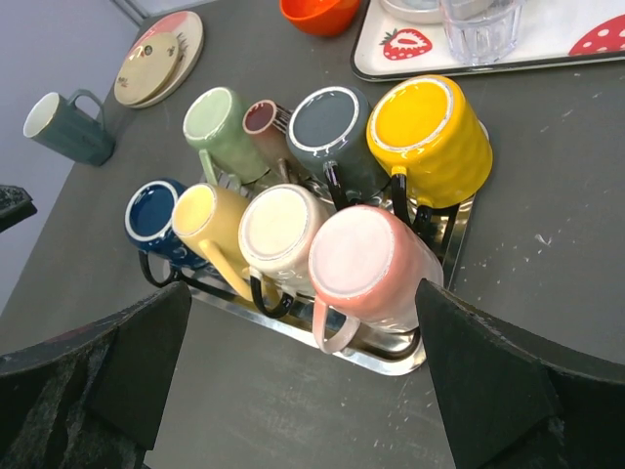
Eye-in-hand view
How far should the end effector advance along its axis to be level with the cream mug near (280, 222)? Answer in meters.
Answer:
0.145 meters.
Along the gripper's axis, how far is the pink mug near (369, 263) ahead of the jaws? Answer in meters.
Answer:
0.079 meters.
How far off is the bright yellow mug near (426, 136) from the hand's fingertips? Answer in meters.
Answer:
0.193 meters.
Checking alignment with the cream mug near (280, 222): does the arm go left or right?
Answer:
Left.
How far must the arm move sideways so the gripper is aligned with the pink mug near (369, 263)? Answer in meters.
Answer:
0.044 meters to the right.
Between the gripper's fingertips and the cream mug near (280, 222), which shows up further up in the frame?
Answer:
The cream mug near (280, 222).
